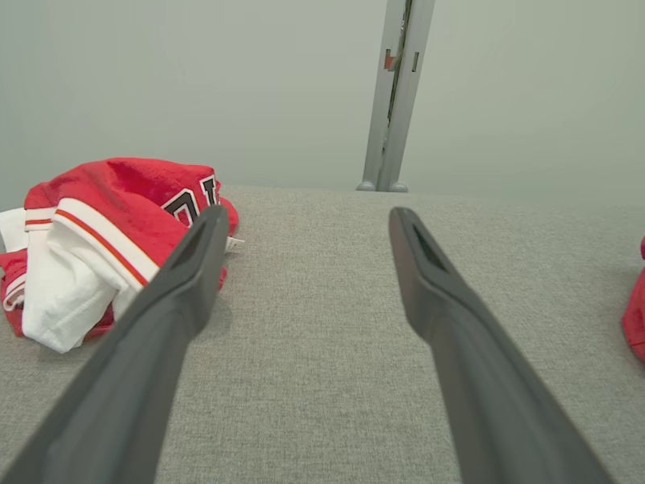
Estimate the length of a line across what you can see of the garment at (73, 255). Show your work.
Real span ~ 15.4 cm
Endpoints: (5, 308), (191, 165)
Span in the image = sqrt((191 - 5)**2 + (308 - 165)**2) = 235 px
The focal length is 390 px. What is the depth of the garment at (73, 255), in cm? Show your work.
Distance = focal length * real span / span in the image = 390 * 15.4 / 235 = 25.6 cm
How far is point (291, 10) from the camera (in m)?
0.650
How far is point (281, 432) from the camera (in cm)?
21.0
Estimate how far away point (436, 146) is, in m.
0.769
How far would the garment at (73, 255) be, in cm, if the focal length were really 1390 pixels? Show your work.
Distance = focal length * real span / span in the image = 1390 * 15.4 / 235 = 91.1 cm
